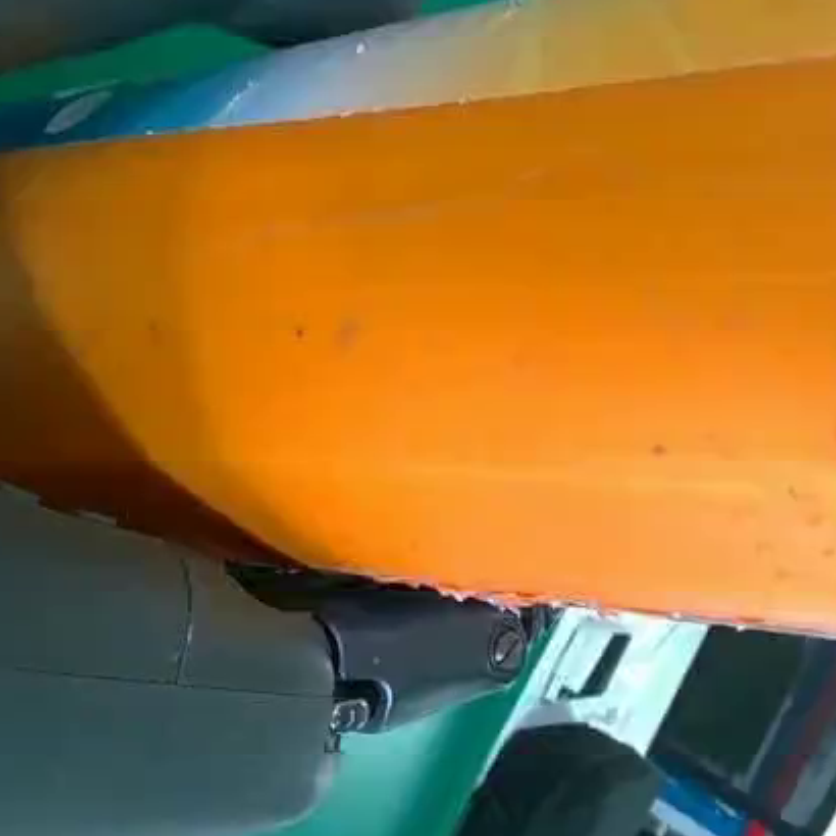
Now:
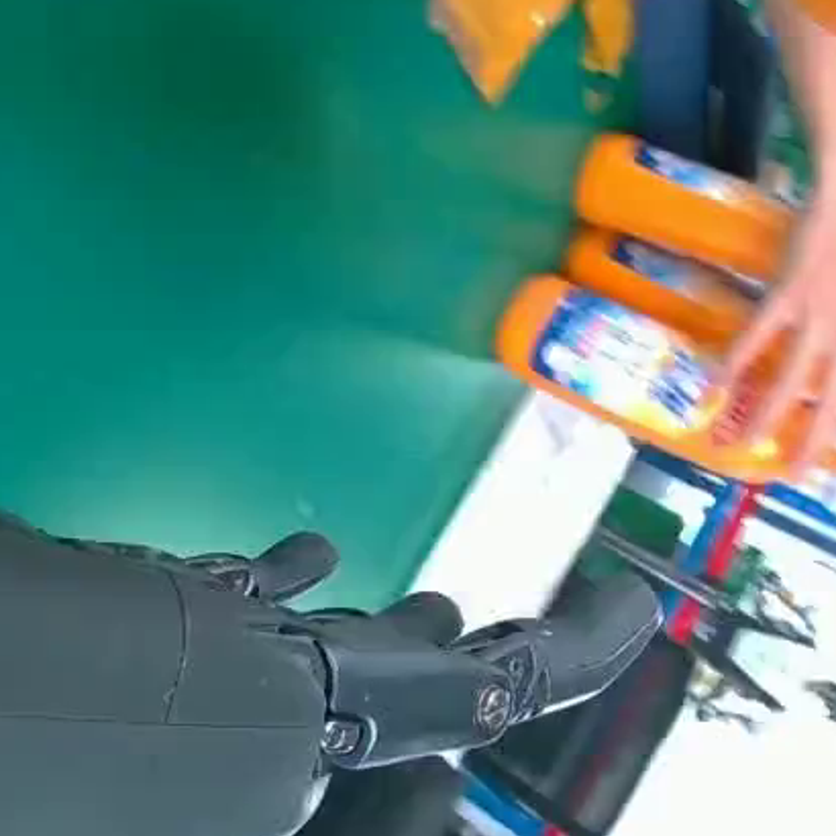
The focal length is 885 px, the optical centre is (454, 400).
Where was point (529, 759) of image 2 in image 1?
[722, 755]
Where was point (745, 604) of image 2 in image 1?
out of view
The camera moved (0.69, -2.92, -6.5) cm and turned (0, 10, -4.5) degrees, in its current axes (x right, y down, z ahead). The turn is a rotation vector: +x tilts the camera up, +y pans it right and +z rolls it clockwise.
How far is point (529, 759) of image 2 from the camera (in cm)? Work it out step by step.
In image 1: (722, 755)
Lens distortion: small
With the camera's turn undone = (722, 755) rotated by (0, -10, 4.5) degrees = (533, 756)
Parallax in x = 533 − 529 = 4 px, too small to triangulate
Depth ≈ 184.0 cm
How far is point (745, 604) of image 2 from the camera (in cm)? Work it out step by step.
In image 1: out of view, so can't triangulate
Depth ≈ 434.0 cm
